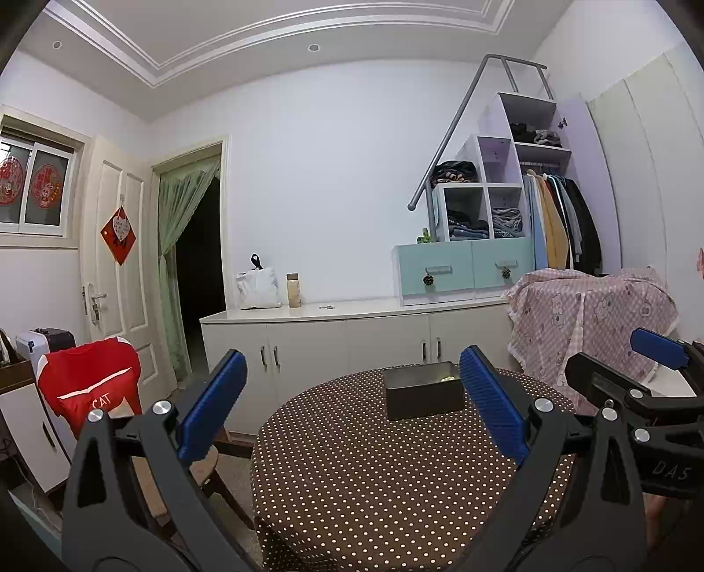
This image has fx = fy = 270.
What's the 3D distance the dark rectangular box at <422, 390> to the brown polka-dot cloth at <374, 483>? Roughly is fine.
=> 8 inches
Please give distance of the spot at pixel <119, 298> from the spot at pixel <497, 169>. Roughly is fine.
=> 103 inches
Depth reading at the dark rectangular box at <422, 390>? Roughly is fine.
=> 17 inches
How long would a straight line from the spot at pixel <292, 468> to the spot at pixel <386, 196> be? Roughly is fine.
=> 60 inches
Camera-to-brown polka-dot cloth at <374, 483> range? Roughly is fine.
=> 11 inches
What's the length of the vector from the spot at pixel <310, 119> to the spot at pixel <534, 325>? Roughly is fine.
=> 72 inches
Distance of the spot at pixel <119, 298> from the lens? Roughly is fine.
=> 53 inches
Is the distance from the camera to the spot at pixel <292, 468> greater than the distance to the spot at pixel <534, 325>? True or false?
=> false
